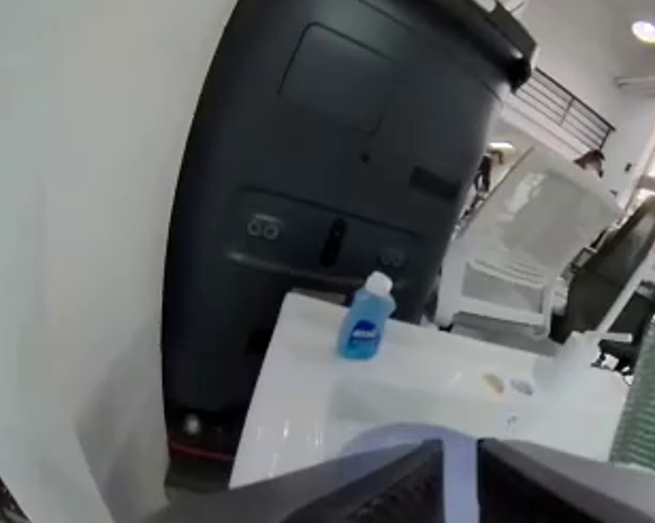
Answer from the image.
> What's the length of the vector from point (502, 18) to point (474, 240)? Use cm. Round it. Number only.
53
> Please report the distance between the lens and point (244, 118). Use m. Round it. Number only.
0.47
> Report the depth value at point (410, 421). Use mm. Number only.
380
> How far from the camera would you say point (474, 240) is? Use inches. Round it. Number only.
30
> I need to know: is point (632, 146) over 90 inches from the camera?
Yes.
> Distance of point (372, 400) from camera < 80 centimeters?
Yes.
